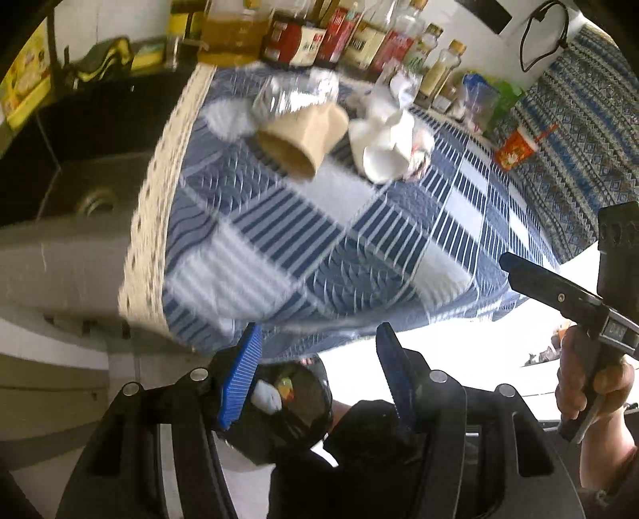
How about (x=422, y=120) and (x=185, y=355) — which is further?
(x=185, y=355)

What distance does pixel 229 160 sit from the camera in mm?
210

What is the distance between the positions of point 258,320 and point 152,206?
12.9 cm

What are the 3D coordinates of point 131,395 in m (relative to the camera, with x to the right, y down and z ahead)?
(-0.064, 0.044, 0.056)

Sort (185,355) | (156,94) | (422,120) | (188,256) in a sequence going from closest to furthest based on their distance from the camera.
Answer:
(188,256) < (156,94) < (422,120) < (185,355)

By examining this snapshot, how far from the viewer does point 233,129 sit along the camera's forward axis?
9.04 inches

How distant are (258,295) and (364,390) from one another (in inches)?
40.63

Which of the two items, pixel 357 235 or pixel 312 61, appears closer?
pixel 357 235

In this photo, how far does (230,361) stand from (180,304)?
0.090 metres

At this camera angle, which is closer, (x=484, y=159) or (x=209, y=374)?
(x=209, y=374)

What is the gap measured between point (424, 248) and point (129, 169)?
54.5 centimetres

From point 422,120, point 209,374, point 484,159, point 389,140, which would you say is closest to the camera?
point 209,374

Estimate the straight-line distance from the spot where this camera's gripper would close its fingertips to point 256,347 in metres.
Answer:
0.038

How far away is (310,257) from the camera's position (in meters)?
0.197

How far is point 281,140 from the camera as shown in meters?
0.218

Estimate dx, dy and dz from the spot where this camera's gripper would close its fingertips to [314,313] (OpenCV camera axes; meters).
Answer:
(-0.005, 0.002, 0.059)

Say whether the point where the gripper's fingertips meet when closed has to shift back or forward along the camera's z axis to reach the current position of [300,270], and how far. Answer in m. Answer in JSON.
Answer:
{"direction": "forward", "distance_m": 0.058}

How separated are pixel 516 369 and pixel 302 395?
185.2 centimetres

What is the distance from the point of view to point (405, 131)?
219mm

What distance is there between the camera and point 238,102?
252 millimetres

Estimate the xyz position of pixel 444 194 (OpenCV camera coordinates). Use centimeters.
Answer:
(17.7, -10.3, 31.0)

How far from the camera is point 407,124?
0.724ft

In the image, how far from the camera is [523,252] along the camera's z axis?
0.354 metres

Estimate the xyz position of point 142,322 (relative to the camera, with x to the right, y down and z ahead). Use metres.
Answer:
(-0.131, 0.041, 0.143)

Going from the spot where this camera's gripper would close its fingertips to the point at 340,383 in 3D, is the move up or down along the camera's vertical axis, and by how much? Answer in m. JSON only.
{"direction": "down", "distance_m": 0.477}

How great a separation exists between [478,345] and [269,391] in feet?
4.596

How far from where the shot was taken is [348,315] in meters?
0.210
